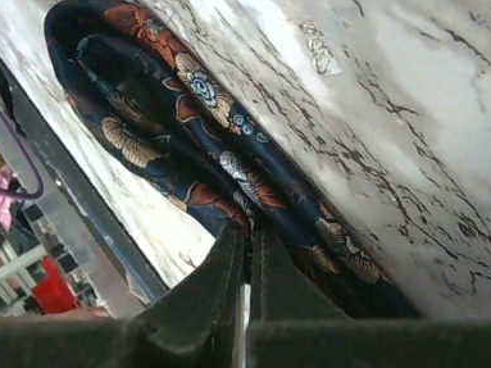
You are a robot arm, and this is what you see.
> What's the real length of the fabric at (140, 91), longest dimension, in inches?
roughly 4.8 in
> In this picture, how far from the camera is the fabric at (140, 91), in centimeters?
roughly 15.2 cm
